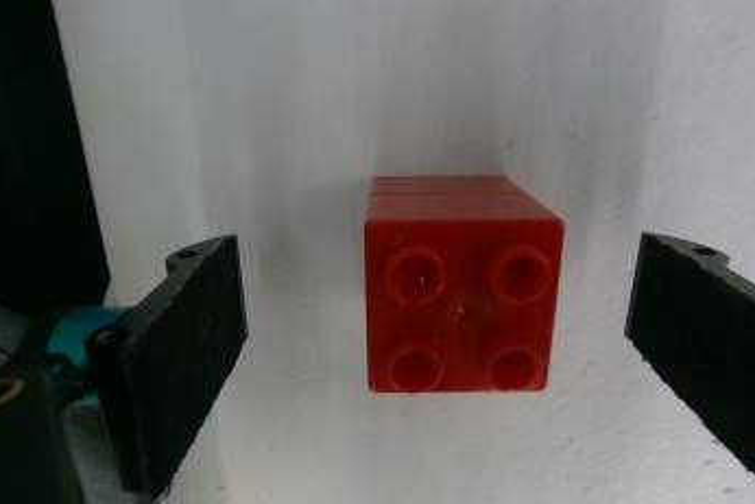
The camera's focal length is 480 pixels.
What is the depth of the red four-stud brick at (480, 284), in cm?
7.8
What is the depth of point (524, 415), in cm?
13.2
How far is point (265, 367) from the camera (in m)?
0.126
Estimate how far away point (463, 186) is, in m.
0.102
